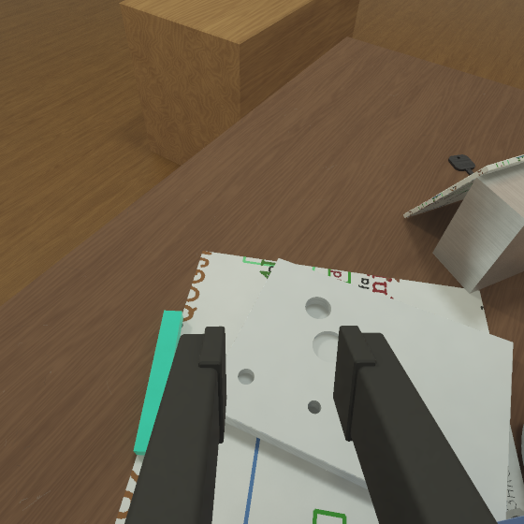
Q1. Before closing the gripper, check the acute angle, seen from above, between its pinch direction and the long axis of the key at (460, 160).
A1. ~77 degrees

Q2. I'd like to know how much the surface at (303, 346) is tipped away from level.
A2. ~0 degrees

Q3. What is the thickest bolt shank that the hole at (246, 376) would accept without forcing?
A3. ~1.2 cm

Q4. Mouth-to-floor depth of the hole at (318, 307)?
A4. ~1.1 cm

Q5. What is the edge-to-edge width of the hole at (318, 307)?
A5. ~2.1 cm

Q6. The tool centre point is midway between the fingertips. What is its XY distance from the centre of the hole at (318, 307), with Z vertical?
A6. ~12.6 cm

